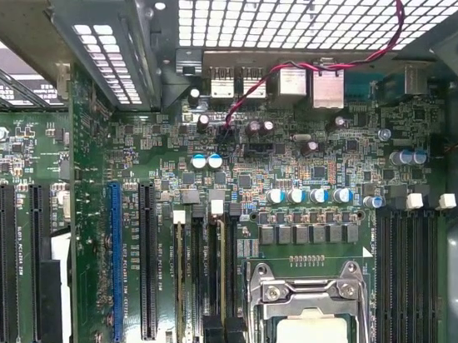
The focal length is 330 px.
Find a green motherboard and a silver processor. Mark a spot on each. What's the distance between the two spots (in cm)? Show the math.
Green motherboard: pixel (303, 159), depth: about 20.0 cm
Silver processor: pixel (311, 334), depth: about 19.4 cm
Difference across the image: about 10.4 cm
Depth difference = 20.0 - 19.4 = 0.6 cm
Total distance = sqrt(difference across the image^2 + depth difference^2) = sqrt(10.4^2 + 0.6^2) = 10.4 cm
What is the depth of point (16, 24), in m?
0.097
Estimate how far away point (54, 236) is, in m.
0.135
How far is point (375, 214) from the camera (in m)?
0.202
